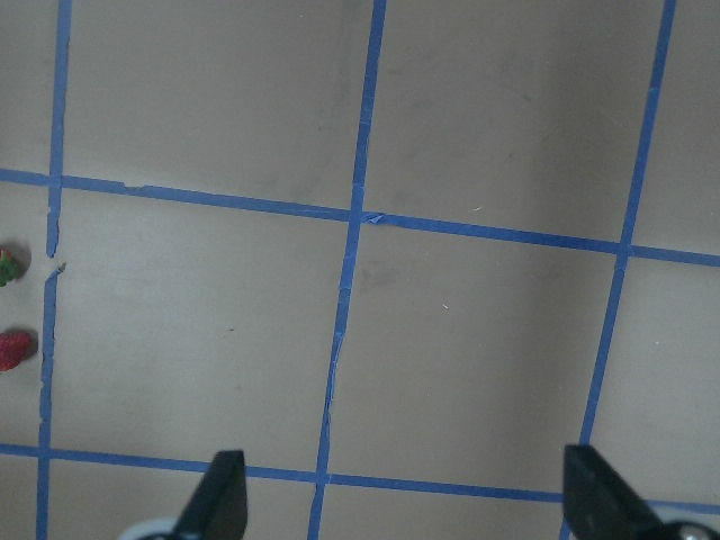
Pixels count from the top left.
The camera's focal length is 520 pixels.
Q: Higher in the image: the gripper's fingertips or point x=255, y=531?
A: In the image, the gripper's fingertips appear higher than point x=255, y=531.
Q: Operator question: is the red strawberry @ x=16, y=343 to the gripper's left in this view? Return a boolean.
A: True
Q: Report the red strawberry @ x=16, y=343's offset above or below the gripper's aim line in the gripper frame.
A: Down 1 inch.
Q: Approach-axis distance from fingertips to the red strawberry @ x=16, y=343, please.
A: Around 10 inches.
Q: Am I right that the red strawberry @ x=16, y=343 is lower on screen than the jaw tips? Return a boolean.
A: False.
